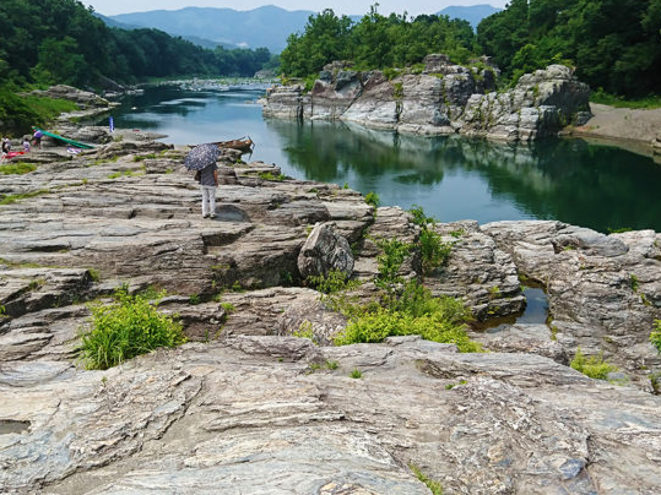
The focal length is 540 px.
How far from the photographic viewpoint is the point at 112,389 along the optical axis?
8112mm

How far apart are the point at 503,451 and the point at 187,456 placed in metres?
4.12

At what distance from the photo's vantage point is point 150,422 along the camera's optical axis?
7288 mm

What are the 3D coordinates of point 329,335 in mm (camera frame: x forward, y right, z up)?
(13366, -49, -2192)

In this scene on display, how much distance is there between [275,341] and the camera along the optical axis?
11.2 m

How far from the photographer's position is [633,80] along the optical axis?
81.8 meters

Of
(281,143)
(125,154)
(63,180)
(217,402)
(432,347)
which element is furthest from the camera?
(281,143)

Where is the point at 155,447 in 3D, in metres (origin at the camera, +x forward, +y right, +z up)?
(6.85, -2.31, -2.64)

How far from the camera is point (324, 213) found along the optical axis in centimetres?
2135

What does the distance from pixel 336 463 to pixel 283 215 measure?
14.4 m

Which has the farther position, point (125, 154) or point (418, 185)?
point (418, 185)

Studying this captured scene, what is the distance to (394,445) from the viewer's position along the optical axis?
7.26 meters

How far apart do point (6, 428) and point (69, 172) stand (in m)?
22.1

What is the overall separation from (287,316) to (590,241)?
19214 millimetres

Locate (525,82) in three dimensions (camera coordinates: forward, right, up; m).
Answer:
(79.23, 27.61, 23.47)

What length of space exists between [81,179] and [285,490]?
21850 mm

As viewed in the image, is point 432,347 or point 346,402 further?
point 432,347

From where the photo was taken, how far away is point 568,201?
4592 cm

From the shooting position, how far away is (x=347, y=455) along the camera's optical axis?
6668mm

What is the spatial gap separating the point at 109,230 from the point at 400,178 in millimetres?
39996

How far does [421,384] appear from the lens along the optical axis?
31.4 ft

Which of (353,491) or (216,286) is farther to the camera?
(216,286)

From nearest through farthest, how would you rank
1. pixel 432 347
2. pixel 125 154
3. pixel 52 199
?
pixel 432 347
pixel 52 199
pixel 125 154
